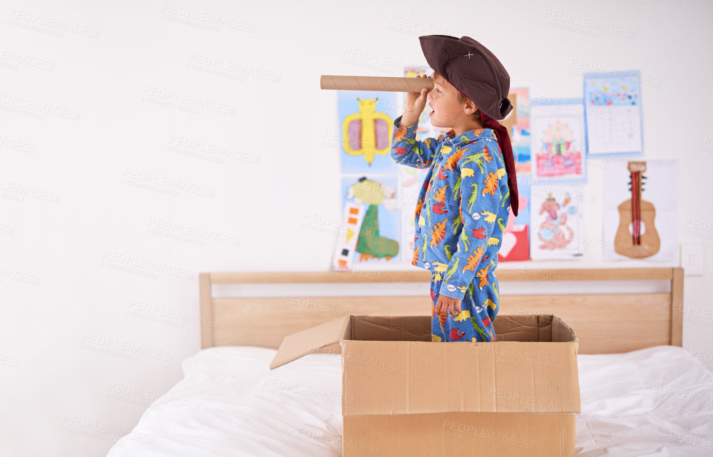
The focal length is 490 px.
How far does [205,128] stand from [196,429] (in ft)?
4.04

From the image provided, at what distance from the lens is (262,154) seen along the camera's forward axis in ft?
6.66

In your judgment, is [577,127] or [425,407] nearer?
[425,407]

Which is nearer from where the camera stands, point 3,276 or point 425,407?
point 425,407

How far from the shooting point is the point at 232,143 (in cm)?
203

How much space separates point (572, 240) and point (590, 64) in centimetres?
72

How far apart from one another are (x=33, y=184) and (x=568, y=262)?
2.22 metres

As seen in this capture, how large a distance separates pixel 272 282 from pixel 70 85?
115 centimetres

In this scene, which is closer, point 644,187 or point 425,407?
point 425,407

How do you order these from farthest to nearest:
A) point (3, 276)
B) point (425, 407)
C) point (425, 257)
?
point (3, 276)
point (425, 257)
point (425, 407)

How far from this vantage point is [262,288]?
205cm

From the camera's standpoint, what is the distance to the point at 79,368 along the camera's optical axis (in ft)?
6.67

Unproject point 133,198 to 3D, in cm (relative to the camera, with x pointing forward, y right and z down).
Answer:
(203, -92, -12)

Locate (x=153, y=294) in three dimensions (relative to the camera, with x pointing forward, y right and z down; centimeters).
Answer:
(205, -85, 28)

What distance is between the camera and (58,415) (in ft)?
6.38

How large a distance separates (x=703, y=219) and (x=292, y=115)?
176 cm

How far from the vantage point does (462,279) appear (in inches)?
41.7

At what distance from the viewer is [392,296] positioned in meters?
2.02

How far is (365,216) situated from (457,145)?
89 cm

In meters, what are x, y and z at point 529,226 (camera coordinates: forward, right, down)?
(2.02, 0.71, -0.01)

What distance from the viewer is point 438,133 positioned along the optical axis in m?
2.01

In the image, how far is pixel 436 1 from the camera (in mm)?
1980

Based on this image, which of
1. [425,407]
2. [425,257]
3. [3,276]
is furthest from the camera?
[3,276]
